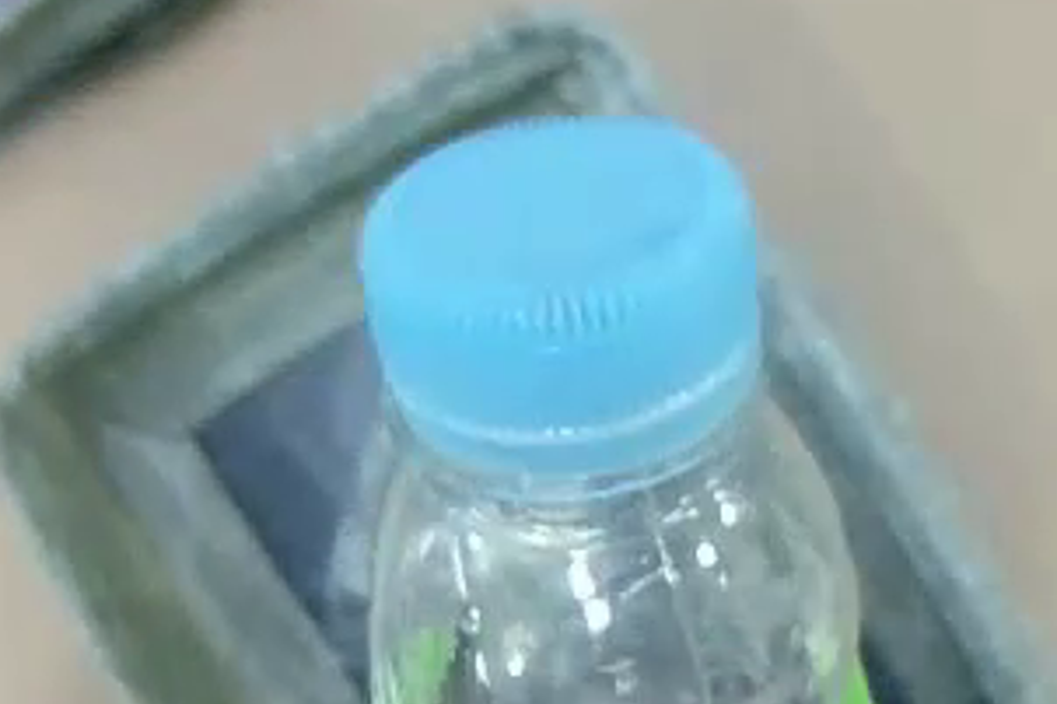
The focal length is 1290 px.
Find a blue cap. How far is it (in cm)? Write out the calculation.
Pixel: (558, 267)
Endpoints: (365, 297), (757, 297)
Size in the image = 757 − 365 = 392 px
True size ≈ 3.0 cm
Depth = focal length × true size ÷ size in the image = 1290 × 3.0 ÷ 392 = 9.9 cm
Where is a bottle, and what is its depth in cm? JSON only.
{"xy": [614, 628], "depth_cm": 10.2}
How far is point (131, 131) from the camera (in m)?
0.43
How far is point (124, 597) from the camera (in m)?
0.38
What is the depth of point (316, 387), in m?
0.42
